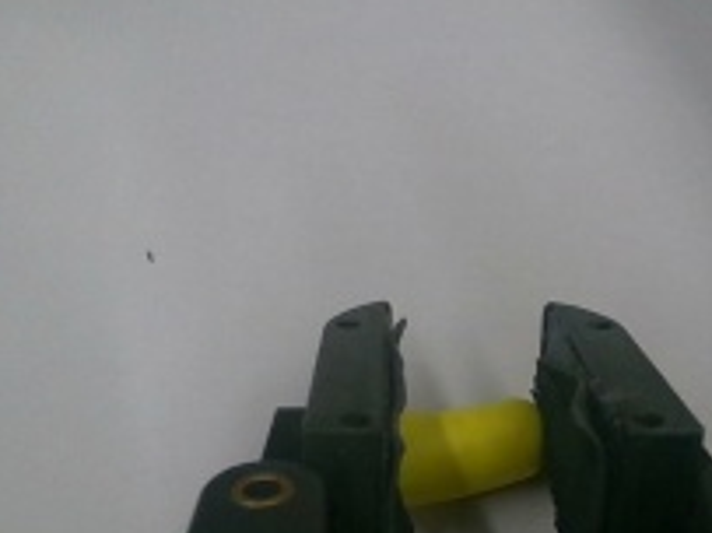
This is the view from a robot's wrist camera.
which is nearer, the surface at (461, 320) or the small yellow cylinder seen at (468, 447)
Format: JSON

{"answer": "small yellow cylinder seen at (468, 447)"}

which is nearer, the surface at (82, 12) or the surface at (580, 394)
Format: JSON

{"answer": "surface at (580, 394)"}

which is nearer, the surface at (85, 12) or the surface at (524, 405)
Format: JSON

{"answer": "surface at (524, 405)"}

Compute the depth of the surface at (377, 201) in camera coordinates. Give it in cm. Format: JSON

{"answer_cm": 13.6}

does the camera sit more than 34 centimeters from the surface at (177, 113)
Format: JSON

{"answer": false}

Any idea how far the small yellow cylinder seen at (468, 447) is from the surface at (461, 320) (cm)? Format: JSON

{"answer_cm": 3.4}

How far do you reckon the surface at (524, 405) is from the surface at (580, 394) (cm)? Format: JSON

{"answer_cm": 1.3}

